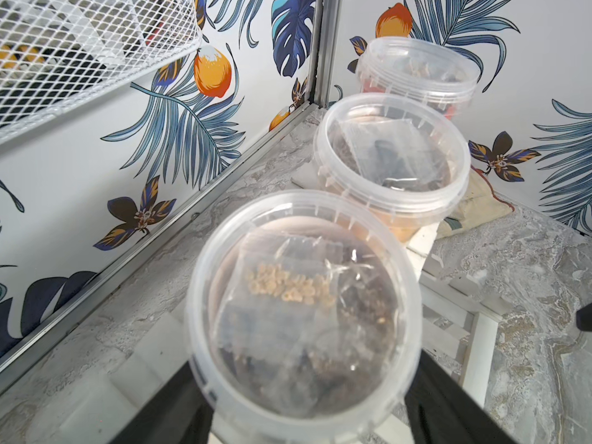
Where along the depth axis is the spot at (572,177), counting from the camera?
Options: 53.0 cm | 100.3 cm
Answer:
53.0 cm
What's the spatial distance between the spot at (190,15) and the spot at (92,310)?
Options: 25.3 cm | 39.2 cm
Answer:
39.2 cm
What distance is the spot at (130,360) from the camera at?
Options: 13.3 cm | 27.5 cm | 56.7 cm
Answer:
13.3 cm
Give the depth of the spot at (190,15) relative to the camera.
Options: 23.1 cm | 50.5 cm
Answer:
23.1 cm
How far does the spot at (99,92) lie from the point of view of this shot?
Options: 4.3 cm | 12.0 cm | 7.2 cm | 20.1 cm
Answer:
20.1 cm
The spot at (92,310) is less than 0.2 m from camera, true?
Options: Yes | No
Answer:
No
